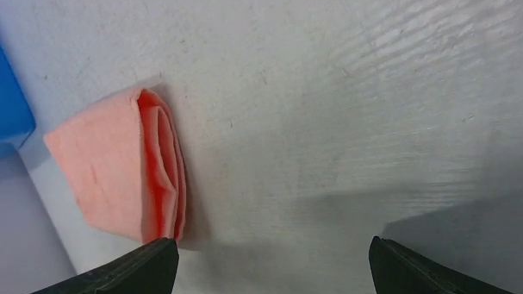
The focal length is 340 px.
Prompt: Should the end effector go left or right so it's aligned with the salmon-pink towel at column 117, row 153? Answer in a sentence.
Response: Relative to my fingers, the salmon-pink towel at column 117, row 153 is on my left.

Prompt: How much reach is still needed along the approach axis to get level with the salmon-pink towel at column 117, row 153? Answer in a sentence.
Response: The approach depth from the fingertips to the salmon-pink towel at column 117, row 153 is about 12.2 centimeters.

